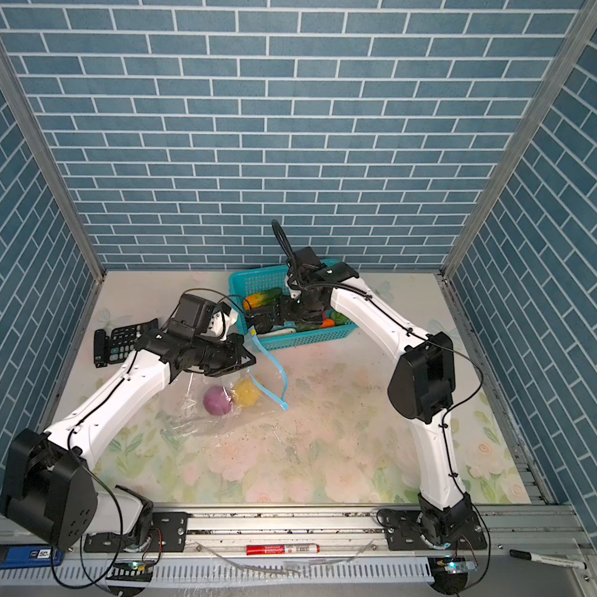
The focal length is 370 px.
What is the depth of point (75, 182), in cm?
100.6
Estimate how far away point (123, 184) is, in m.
1.015
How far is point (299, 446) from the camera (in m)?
0.866
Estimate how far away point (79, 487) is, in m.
0.418
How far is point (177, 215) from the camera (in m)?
1.095
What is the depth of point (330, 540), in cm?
74.8
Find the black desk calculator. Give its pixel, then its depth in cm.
(120, 337), 104.8 cm
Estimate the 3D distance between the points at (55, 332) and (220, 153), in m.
0.667
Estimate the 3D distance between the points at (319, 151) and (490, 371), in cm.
78.6
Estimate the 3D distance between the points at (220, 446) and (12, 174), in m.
0.797
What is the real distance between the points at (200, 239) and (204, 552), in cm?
83.4
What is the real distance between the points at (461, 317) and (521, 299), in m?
0.259
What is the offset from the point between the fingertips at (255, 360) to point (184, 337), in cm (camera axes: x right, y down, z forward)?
-12.0, -6.6, -16.1
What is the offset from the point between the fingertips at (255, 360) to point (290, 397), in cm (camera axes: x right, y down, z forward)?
8.9, 11.9, 15.9
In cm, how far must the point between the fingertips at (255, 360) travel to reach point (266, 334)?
22.8
